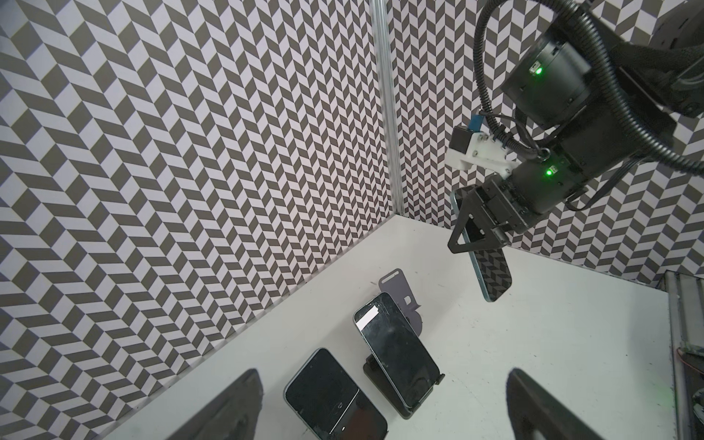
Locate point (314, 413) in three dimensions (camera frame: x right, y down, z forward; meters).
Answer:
(-0.078, 0.197, 0.299)

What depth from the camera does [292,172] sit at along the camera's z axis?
2.003 ft

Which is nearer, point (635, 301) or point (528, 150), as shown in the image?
point (528, 150)

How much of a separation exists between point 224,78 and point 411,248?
1.844ft

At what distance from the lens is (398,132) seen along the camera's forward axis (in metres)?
0.816

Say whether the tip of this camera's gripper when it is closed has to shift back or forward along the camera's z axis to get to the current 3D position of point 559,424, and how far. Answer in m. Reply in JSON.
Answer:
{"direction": "back", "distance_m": 0.029}

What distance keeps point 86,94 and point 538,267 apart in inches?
34.10

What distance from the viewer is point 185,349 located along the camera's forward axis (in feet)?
1.706

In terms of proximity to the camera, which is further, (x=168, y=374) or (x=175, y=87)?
(x=168, y=374)

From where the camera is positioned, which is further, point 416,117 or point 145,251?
point 416,117

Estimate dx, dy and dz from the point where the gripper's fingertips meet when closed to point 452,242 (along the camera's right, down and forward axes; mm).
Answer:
(97, -47, 226)

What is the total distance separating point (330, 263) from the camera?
75.6 cm

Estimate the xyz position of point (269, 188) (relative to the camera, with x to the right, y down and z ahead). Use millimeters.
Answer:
(-253, -111, 575)

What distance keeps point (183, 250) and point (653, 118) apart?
0.664 metres

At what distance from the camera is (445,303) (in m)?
0.553

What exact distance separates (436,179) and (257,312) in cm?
63.8

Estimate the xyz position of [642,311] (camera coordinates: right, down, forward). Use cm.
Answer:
(50.1, 12.4, 46.5)

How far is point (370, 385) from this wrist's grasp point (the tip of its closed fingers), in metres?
0.390

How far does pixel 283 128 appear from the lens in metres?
0.568

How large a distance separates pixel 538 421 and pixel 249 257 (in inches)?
24.26

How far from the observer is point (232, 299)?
0.571 m

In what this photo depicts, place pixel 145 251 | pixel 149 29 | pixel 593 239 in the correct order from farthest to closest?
pixel 593 239, pixel 145 251, pixel 149 29

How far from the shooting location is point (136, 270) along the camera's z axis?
430 millimetres

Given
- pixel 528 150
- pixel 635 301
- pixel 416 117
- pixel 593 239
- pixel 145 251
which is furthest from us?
pixel 416 117

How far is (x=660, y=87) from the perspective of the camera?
0.581ft

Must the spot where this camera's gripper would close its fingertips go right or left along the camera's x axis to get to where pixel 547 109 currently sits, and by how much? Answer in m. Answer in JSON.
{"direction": "right", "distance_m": 0.146}

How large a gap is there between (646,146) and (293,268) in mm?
670
